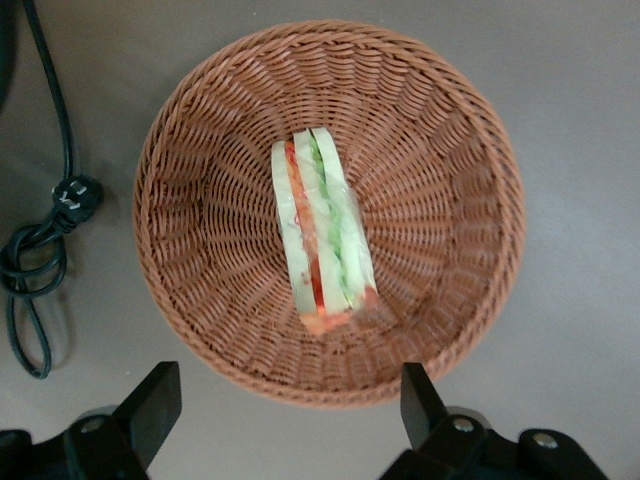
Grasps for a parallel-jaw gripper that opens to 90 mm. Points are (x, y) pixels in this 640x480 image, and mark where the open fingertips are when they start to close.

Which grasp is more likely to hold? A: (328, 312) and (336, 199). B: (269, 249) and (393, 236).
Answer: B

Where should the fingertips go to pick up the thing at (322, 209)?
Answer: [[275, 238], [376, 214]]

